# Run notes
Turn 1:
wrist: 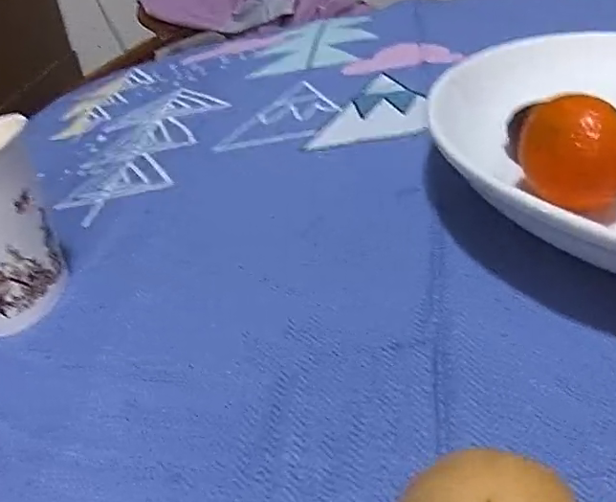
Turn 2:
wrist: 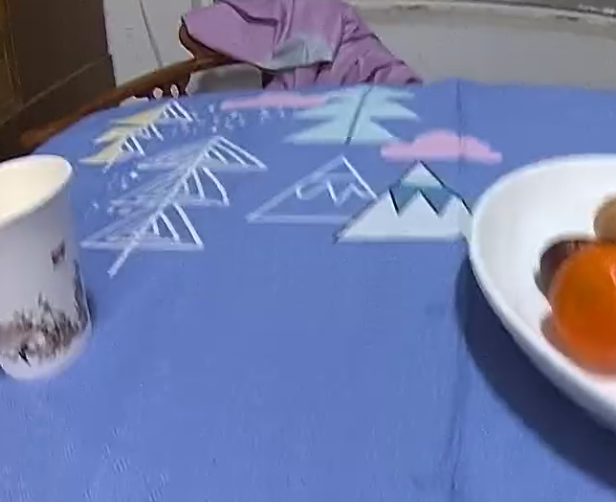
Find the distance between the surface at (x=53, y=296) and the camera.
24.4 cm
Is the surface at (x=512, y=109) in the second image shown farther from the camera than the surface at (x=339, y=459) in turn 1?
yes
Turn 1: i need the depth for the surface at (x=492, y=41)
42.3 cm
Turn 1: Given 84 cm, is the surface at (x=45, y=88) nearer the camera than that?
no
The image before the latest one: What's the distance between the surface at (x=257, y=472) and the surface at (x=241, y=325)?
6.6 cm
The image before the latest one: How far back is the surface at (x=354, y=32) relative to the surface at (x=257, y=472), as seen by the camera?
33.0 cm
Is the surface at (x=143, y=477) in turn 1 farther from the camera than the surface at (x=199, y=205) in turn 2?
no
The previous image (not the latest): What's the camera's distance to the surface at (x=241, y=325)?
21.6 cm
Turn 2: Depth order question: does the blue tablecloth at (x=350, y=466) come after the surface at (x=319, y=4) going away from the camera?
no
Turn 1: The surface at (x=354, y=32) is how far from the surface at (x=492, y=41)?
12.4 cm
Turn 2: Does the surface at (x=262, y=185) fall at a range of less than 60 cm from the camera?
yes
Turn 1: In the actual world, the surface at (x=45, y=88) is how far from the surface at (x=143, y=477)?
123.7 cm
